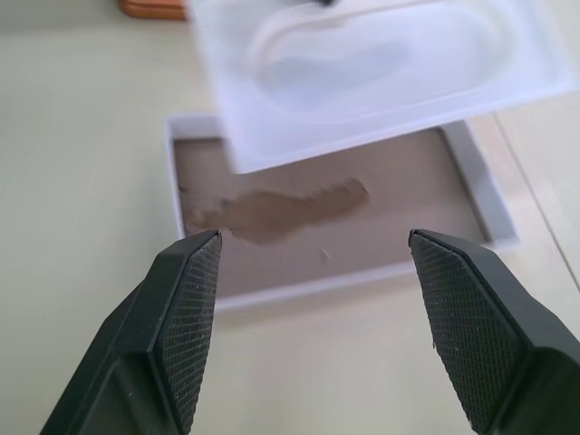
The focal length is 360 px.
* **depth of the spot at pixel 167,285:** 6.8 cm
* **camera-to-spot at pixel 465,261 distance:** 7.5 cm
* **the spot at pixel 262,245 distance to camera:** 18.4 cm
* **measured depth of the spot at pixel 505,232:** 22.3 cm
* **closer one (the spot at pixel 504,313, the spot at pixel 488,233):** the spot at pixel 504,313
